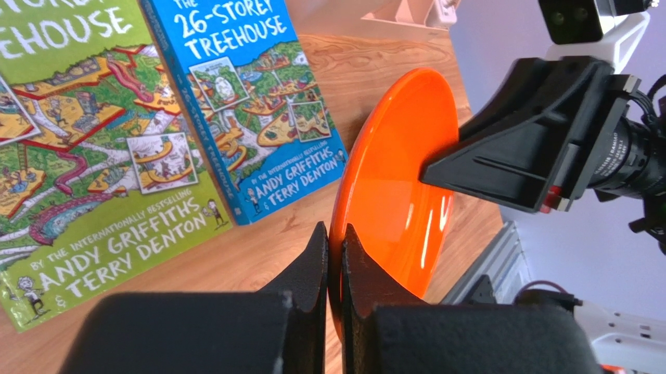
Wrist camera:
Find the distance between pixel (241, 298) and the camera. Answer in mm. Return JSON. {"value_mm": 34}
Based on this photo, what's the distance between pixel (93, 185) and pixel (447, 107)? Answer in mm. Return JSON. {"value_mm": 219}
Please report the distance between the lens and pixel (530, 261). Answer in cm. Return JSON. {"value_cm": 75.1}
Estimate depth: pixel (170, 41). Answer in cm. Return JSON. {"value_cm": 25.3}
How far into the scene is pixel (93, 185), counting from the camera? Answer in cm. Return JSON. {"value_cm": 20.4}
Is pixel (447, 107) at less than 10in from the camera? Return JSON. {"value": true}
